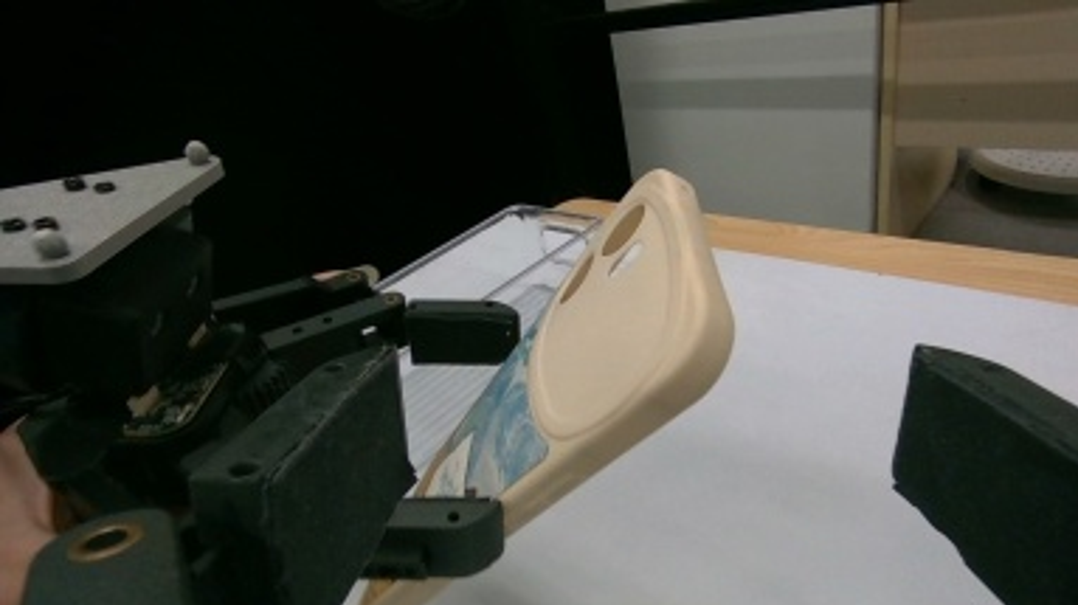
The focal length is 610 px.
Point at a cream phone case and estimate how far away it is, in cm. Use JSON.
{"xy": [620, 358], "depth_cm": 14.1}
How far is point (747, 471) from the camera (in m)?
0.315
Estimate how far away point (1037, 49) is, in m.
1.142
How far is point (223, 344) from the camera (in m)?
0.190
